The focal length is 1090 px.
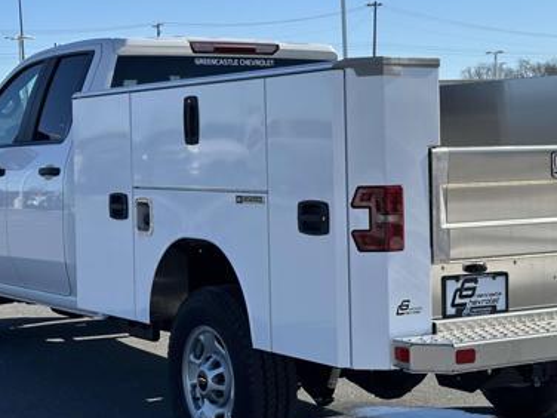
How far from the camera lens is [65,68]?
761 cm

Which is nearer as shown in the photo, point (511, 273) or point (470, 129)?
point (511, 273)

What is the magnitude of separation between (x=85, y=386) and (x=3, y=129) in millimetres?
2031

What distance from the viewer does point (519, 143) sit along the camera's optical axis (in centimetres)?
632

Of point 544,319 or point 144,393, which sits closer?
point 544,319

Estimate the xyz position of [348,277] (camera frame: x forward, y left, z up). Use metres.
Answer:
(4.69, -0.30, -0.29)

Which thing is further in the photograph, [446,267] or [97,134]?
[97,134]

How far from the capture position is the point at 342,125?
4652 mm

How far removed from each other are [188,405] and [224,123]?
153 centimetres

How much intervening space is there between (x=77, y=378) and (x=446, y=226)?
13.8 feet

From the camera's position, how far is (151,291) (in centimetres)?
615

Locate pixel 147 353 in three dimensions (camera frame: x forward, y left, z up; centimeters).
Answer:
(911, 108, -119)

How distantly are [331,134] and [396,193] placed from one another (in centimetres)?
38

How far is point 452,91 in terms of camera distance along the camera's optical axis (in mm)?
6613

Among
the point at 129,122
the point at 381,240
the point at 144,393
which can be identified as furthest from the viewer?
the point at 144,393

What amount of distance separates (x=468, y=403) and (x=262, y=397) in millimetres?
2408

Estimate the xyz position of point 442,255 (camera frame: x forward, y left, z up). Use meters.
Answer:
(4.81, -0.72, -0.21)

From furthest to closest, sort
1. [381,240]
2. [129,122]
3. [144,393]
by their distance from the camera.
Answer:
[144,393], [129,122], [381,240]

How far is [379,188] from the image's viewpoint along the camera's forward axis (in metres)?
4.64

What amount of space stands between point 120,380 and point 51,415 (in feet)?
3.56

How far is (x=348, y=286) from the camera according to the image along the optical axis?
185 inches

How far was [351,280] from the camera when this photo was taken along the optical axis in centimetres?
468

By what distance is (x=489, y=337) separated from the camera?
4.68 m
